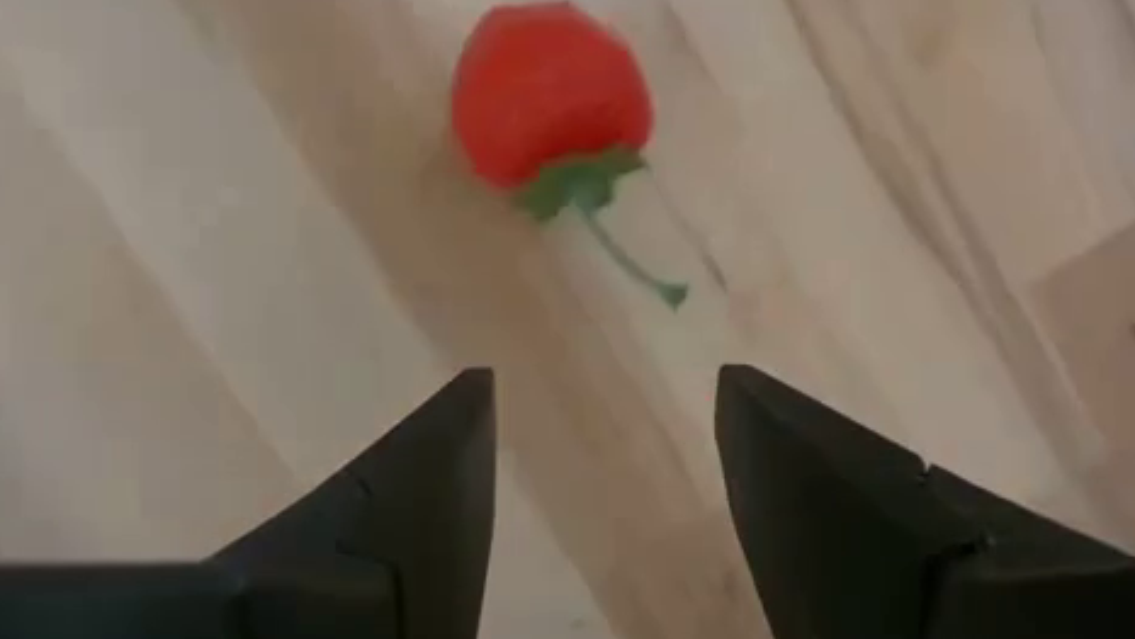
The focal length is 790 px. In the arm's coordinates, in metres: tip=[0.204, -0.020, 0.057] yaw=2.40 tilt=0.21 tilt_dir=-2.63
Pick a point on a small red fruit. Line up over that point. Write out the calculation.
Small red fruit: at (555, 108)
Going straight down, the gripper lands at: (553, 285)
Gap right in the picture ≈ -0.004 m
Gap up in the picture ≈ 0.040 m
Picture right, in the arm's axes = (cos(yaw), sin(yaw)) = (cos(2.40), sin(2.40)) = (-0.737, 0.675)
Picture up, in the arm's axes = (-sin(yaw), cos(yaw)) = (-0.675, -0.737)
Move = gap right · picture right + gap up · picture up = -0.004 · (-0.737, 0.675) + 0.040 · (-0.675, -0.737) = (-0.024, -0.032) m
Target = tip + move = (0.204, -0.020) + (-0.024, -0.032) = (0.180, -0.052) m
Length of the move = √((-0.024)² + (-0.032)²) = 0.040 m
Lined up before moving (within 0.02 m)? 0.040 ≥ 0.02, so no
